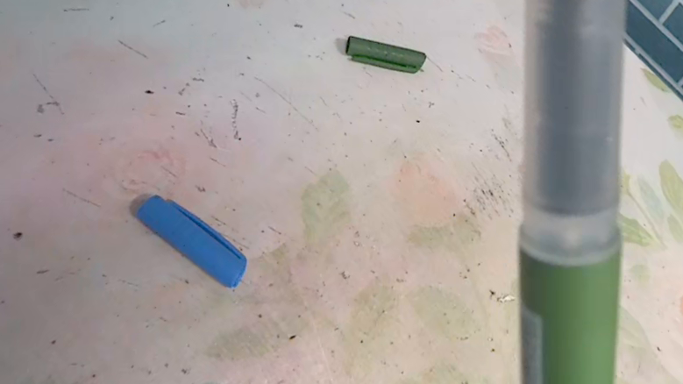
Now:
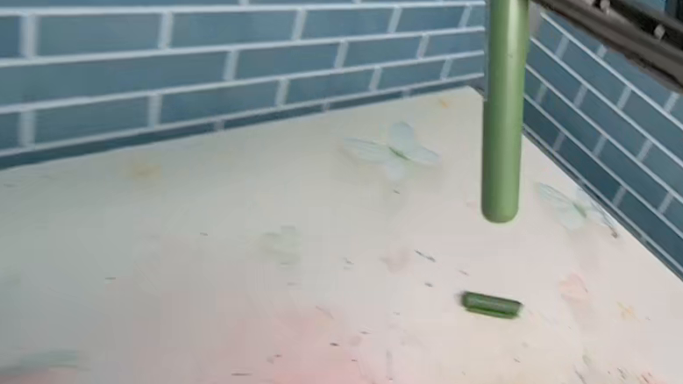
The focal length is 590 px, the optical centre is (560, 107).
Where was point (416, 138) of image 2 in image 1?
out of view
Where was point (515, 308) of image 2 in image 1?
[417, 60]
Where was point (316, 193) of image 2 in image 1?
out of view
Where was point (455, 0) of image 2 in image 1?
out of view
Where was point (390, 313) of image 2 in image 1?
[240, 56]
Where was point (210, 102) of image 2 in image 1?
out of view
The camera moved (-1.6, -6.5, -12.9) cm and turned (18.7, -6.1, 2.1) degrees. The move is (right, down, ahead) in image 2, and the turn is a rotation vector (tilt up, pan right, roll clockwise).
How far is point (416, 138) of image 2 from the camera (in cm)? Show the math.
In image 1: out of view, so can't triangulate
Estimated depth: about 73.3 cm
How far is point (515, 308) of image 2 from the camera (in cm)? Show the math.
In image 1: (417, 60)
Lens distortion: small, but non-square pixels can throw off triangulation
Estimated depth: about 57.4 cm
